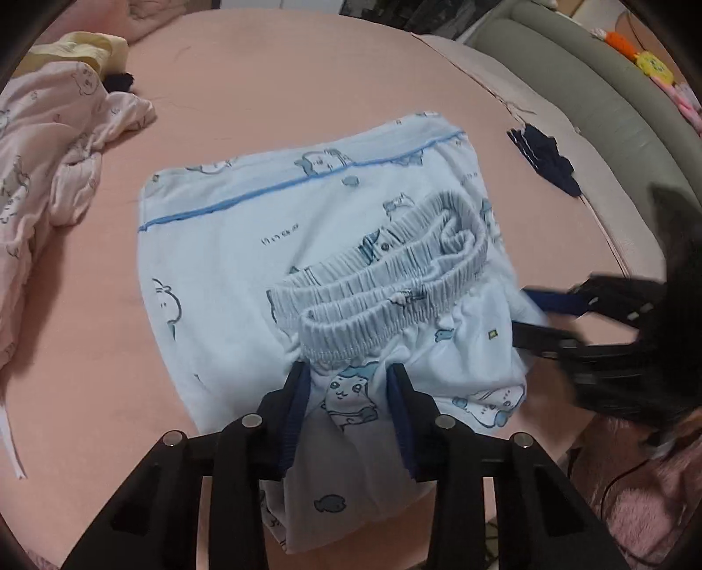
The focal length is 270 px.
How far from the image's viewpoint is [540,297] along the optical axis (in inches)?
6.67

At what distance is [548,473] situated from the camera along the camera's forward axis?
1.96 inches

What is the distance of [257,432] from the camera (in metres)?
0.07

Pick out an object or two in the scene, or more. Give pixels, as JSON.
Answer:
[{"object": "gathered elastic waistband", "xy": [386, 285]}, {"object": "grey-green sofa", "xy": [592, 88]}, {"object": "yellow garment", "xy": [84, 48]}, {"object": "pink sheet", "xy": [285, 79]}]

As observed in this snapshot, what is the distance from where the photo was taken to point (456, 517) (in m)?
0.04
